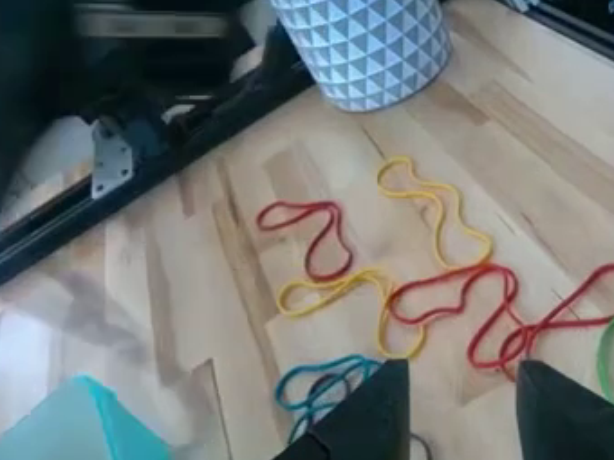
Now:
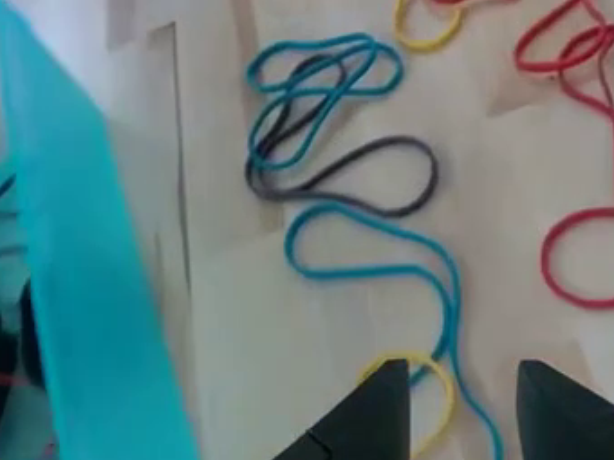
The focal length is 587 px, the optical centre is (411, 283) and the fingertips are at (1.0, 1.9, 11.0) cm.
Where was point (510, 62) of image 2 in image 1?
[466, 362]
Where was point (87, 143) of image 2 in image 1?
out of view
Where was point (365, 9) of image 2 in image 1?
[355, 333]
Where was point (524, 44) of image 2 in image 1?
[473, 347]
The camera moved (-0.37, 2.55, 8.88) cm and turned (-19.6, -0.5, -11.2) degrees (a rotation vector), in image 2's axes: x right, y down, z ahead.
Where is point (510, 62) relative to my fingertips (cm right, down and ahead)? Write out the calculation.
Same point in image 1: (466, 362)
Lens distortion: small
Corrected for the turn = (466, 362) rotated by (19.6, 0.5, 11.2) degrees = (475, 170)
Parallax in y = 170 − 62 = 108 px
Pixels from centre = 170 − 283 = -113 px
Depth = (focal length × move down − pixels from centre × move ahead) / parallax = (587 × 2.55 − (-113) × 8.88) / 108 = (1496.85 − (-1003.44)) / 108 = 2500.29 / 108 = 23.2 cm
Right of the camera = (x − centre x) × depth / focal length = (510 − 411) × 23.2 / 587 = 3.9 cm
Down from the camera = (y − centre y) × depth / focal length = (62 − 283) × 23.2 / 587 = -8.7 cm
From the fingertips = (right, down, depth) − fingertips = (3.9, -8.7, 23.2) − (1.0, 1.9, 11.0) = (2.9, -10.6, 12.2) cm
Between the fingers? no
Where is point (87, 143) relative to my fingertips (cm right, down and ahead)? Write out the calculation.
Same point in image 1: out of view, so can't triangulate
Estimated depth ≈ 25.3 cm
Right of the camera ≈ -14.1 cm
Down from the camera ≈ -6.1 cm
From the fingertips = (right, down, depth) − fingertips = (-14.1, -6.1, 25.3) − (1.0, 1.9, 11.0) = (-15.1, -8.0, 14.3) cm
Between the fingers? no
